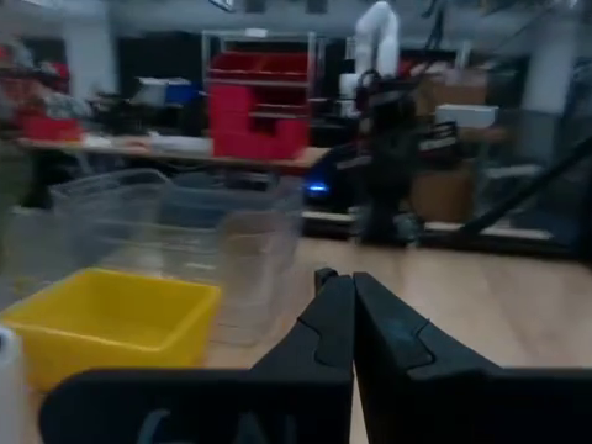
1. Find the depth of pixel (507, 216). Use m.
About 0.759 meters.
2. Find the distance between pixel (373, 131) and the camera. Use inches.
About 22.7 inches.
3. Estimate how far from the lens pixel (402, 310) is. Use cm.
About 8.0 centimeters.
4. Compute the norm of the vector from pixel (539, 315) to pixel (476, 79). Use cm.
About 231.2 centimeters.
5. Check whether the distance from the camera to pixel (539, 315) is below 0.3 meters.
No.
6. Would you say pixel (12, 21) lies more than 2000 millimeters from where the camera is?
Yes.
